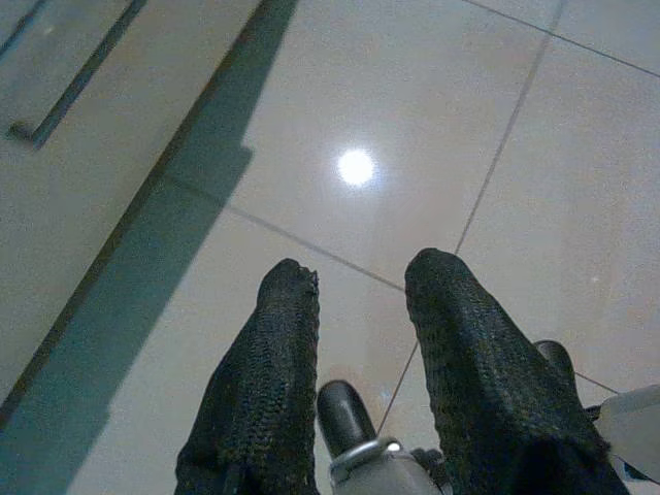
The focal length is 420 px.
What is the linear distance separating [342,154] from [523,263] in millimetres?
352

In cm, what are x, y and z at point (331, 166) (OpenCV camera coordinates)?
(-0.3, -13.6, 71.7)

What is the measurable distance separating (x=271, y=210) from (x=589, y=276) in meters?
0.53

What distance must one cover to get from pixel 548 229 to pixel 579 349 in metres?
0.20

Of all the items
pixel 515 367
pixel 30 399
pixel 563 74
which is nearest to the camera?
pixel 515 367

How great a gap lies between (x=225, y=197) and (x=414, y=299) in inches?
25.49

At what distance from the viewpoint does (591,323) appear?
0.67 meters

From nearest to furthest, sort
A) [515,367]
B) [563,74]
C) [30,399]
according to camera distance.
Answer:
[515,367]
[30,399]
[563,74]

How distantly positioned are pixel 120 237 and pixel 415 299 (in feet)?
2.23

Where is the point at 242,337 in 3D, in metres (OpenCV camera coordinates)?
(-0.016, 0.016, 0.072)

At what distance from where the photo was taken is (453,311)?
0.07 m

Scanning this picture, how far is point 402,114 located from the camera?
745mm

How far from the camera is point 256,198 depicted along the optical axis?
70.4 centimetres

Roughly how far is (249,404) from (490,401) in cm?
3.5

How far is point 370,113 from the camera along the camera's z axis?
2.437 ft

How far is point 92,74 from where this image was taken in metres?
0.39

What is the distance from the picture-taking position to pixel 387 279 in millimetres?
674

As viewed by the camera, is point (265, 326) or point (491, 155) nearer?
point (265, 326)

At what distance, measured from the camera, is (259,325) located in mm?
73

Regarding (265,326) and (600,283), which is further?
(600,283)

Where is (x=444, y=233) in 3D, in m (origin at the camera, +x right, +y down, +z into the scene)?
(0.184, -0.021, 0.696)

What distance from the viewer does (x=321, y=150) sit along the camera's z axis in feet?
2.38
